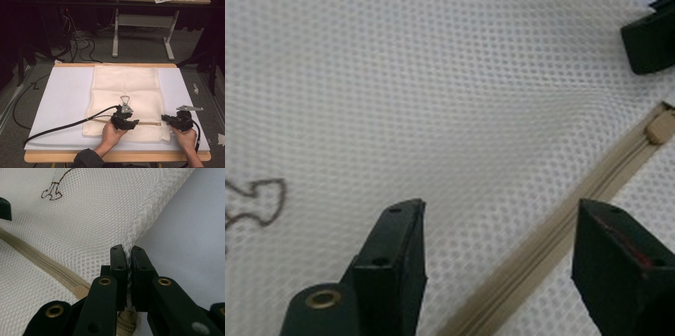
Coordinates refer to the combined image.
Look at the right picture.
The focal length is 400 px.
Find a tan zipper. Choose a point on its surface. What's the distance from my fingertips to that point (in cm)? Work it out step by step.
Where the fingertips would meet: pixel (495, 235), depth ≈ 11.4 cm
Tan zipper: pixel (532, 272), depth ≈ 14.8 cm
Forward = object depth - fingertip depth = 14.8 - 11.4 = 3.4 cm
Right of the fingertips ≈ 1.7 cm
Down from the fingertips ≈ 1.6 cm
Total distance = √(forward² + right² + down²) = √(3.4² + 1.7² + 1.6²) = 4.1 cm
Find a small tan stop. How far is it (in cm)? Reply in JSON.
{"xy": [663, 127], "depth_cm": 19.3}
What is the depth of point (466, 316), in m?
0.136
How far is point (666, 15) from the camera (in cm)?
18.2
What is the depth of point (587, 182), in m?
0.176
